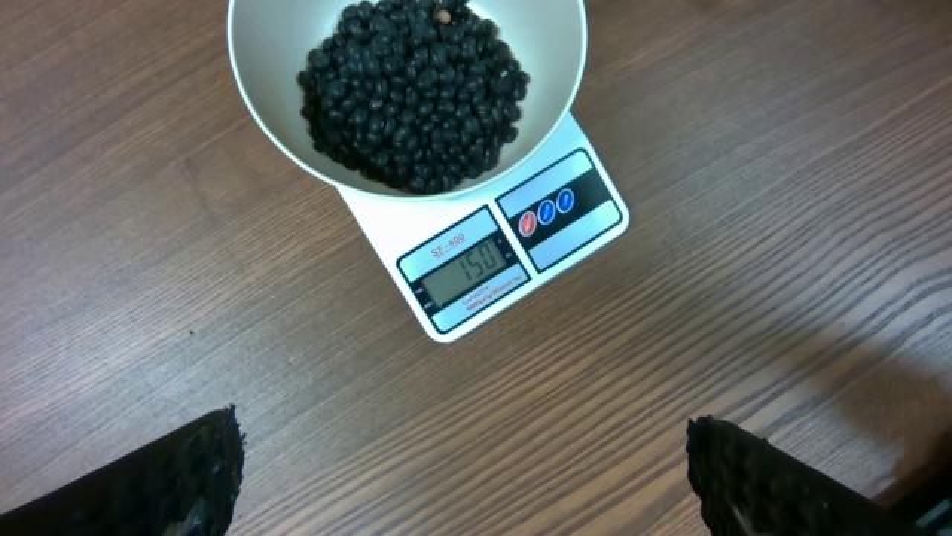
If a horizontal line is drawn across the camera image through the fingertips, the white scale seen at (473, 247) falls above it.
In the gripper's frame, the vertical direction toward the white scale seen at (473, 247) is down.
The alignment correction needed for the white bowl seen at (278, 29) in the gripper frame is 104 mm left and 75 mm up.
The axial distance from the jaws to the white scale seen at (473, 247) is 208 mm.
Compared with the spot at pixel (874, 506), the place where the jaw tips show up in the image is higher.
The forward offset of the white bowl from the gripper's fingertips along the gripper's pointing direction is 211 mm.
